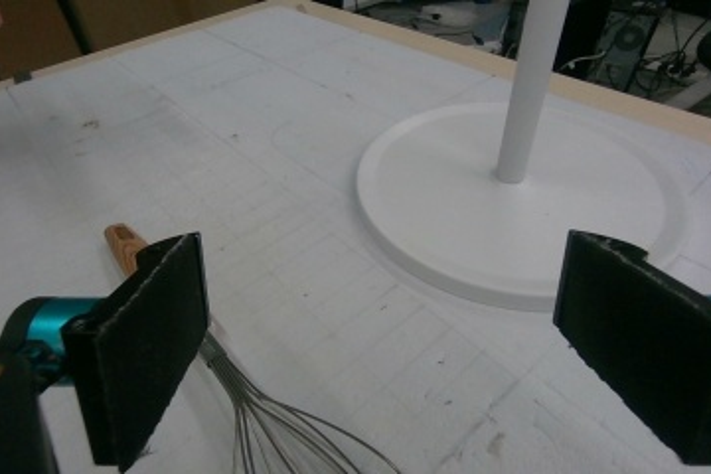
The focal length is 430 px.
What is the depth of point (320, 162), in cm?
33.6
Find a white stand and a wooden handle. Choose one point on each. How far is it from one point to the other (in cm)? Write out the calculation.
White stand: pixel (471, 230), depth ≈ 25.3 cm
Wooden handle: pixel (125, 241), depth ≈ 26.3 cm
Gap in the image plane ≈ 20.9 cm
Depth gap = 26.3 − 25.3 = 1.0 cm
Straight-line distance = √(gap in the image plane² + depth gap²) = √(20.9² + 1.0²) = 20.9 cm
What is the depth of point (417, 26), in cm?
239.8
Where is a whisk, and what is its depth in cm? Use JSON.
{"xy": [285, 443], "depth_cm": 18.4}
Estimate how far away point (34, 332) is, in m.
0.07
